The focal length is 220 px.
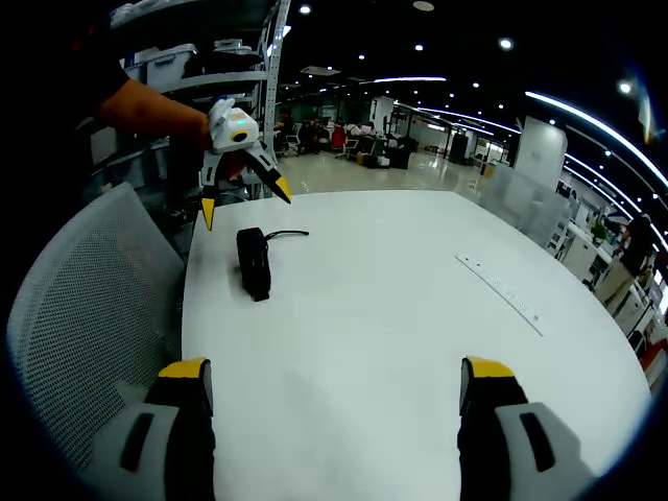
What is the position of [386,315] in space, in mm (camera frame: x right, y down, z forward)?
(73, 88, 322)

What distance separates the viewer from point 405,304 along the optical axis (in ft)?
1.135

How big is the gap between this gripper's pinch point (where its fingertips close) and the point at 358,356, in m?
0.151

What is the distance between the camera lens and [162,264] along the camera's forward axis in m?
0.293

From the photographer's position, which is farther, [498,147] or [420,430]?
[498,147]

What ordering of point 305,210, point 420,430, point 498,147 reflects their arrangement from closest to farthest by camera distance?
point 420,430, point 305,210, point 498,147

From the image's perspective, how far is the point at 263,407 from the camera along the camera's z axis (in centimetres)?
18.9

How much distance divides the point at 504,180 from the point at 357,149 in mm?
4729

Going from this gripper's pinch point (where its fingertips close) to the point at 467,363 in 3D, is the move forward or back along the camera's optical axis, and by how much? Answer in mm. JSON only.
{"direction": "back", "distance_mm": 31}

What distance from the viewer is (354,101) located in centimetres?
525.6

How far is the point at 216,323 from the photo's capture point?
270 mm

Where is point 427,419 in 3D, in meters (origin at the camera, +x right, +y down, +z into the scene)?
(0.103, 0.187, 0.189)

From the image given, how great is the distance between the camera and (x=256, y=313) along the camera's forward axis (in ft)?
0.974

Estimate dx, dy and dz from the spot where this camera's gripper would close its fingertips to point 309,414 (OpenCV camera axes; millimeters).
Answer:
(-35, 106, 65)

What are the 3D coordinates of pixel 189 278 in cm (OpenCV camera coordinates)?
(-26.9, 3.7, 33.2)

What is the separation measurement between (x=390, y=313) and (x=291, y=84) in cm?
668.0

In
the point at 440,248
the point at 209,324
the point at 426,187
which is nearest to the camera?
the point at 209,324

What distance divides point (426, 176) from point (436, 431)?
16.831ft

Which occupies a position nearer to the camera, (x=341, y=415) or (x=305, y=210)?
(x=341, y=415)

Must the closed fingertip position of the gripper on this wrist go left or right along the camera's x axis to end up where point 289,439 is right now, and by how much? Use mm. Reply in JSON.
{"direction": "left", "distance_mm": 54}

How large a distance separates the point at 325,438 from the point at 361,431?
0.130 feet

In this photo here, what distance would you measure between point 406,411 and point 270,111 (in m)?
1.153

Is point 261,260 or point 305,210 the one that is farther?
point 305,210

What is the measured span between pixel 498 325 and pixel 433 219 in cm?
43.1

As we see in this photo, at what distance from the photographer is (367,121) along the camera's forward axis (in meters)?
5.530

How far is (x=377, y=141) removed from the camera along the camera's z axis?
4698 mm

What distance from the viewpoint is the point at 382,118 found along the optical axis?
5.276 m
